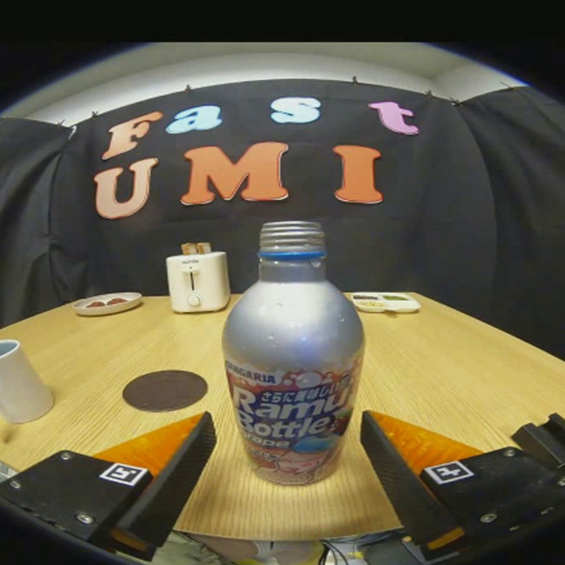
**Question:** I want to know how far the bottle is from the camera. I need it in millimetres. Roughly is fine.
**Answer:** 106 millimetres

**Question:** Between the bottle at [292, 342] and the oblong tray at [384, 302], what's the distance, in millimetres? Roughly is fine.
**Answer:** 540 millimetres

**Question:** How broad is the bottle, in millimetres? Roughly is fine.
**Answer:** 59 millimetres

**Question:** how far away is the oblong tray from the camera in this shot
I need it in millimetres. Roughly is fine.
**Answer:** 595 millimetres

